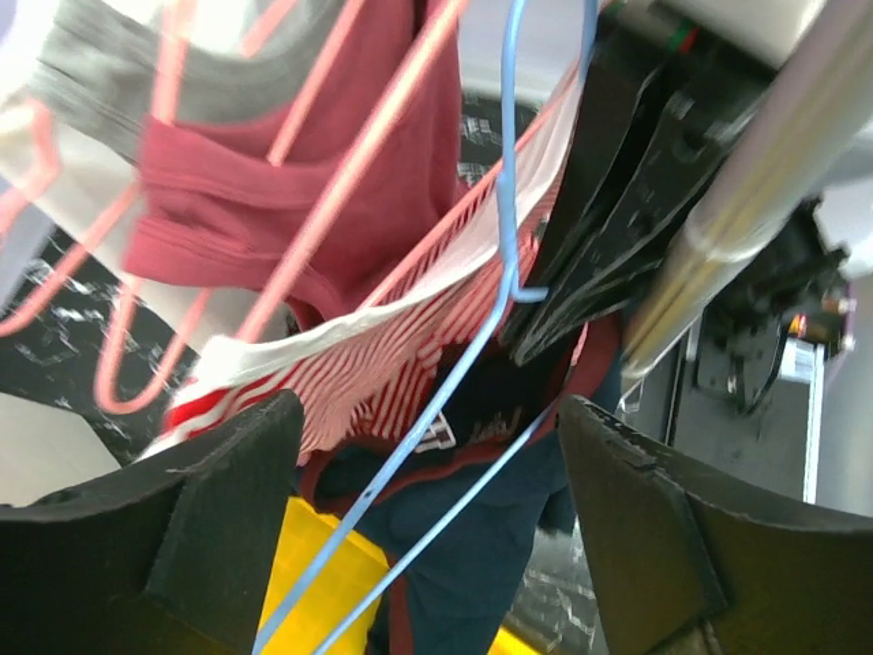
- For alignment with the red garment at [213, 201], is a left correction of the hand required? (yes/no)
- Yes.
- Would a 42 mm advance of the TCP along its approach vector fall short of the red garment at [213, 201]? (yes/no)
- Yes.
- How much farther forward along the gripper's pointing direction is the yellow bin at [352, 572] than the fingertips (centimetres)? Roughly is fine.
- 6 cm.
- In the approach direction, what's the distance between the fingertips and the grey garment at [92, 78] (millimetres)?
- 110 mm.
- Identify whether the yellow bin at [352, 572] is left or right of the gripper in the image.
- Left.
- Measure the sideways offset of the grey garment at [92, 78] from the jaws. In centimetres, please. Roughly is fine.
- 12 cm to the left.
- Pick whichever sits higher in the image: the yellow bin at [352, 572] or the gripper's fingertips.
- The gripper's fingertips.
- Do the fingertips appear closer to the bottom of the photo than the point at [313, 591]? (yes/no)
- No.
